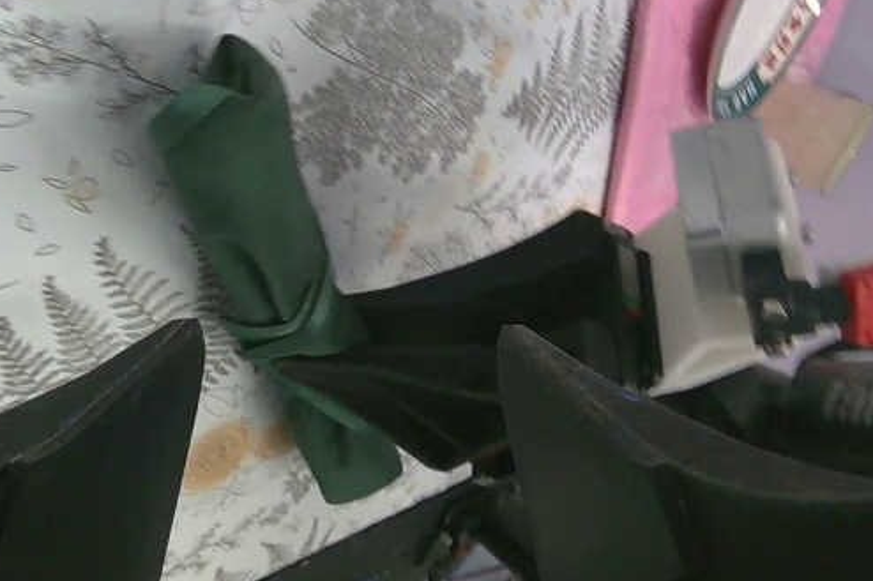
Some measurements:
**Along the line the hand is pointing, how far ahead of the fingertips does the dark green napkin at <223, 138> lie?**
About 5.5 cm

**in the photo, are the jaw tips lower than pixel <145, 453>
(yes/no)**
No

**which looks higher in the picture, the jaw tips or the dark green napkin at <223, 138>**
The dark green napkin at <223, 138>

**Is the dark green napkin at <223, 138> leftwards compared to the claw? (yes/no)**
Yes

